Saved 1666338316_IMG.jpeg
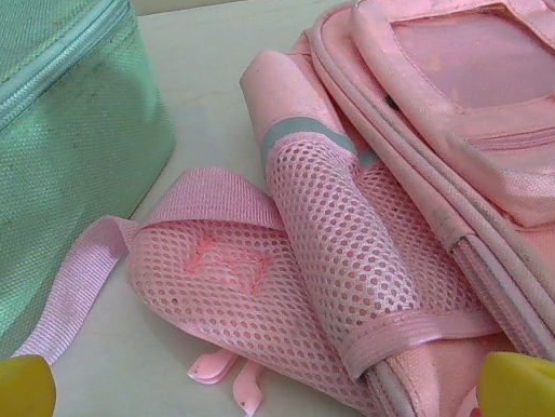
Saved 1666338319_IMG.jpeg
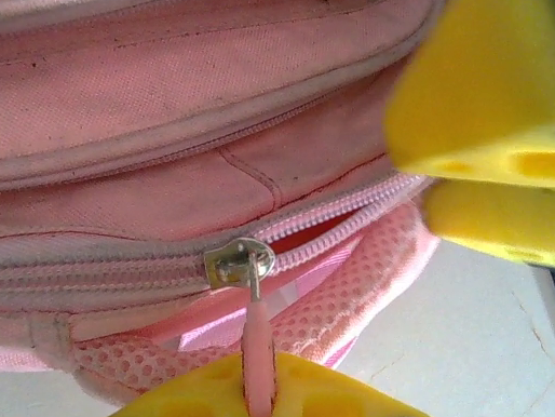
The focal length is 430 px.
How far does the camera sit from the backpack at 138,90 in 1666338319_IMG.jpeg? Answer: 11.6 cm
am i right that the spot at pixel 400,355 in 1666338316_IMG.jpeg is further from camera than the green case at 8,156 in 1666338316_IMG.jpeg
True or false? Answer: false
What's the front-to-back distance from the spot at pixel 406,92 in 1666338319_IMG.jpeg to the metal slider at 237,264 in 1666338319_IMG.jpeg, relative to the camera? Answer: 2.0 cm
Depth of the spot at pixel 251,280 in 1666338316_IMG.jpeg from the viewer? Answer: 15.2 cm
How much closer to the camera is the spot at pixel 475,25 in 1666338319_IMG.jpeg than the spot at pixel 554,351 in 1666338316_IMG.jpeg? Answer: 4.0 cm
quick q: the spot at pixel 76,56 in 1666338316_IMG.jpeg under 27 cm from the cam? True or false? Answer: true
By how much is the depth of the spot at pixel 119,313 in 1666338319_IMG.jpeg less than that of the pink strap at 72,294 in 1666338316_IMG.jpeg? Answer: 6.5 cm
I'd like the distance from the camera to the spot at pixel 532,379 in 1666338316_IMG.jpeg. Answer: 7.8 cm
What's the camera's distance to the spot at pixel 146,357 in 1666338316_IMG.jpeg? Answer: 16.4 cm
